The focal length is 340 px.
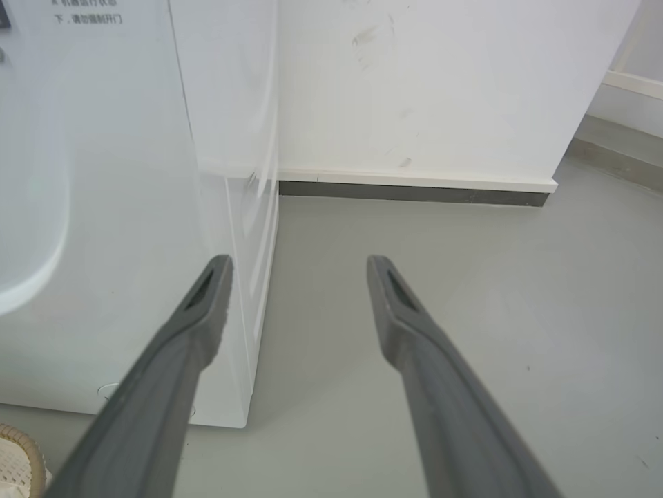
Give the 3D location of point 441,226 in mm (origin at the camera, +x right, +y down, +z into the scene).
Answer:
(256, -53, 831)

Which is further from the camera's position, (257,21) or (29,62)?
(257,21)

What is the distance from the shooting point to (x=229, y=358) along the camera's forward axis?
1.032 feet

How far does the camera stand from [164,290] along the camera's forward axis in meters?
0.246

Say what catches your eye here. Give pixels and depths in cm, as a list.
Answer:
- washing machine (116,207): 19.3 cm

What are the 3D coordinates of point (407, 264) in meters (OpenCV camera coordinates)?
(0.155, 0.032, 0.728)

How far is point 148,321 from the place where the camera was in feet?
0.891

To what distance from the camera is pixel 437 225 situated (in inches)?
32.85

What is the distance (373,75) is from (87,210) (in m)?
0.651

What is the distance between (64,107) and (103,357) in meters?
0.256

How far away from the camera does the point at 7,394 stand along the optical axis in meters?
0.377

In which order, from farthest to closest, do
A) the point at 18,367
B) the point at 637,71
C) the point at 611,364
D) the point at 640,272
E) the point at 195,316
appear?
the point at 637,71 → the point at 640,272 → the point at 611,364 → the point at 18,367 → the point at 195,316

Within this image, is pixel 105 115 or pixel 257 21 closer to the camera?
pixel 105 115

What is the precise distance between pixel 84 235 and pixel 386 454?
0.439m

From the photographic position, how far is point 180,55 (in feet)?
0.484

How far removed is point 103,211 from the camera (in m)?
0.196

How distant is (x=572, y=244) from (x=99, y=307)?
0.925 m

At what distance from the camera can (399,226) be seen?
0.821 meters
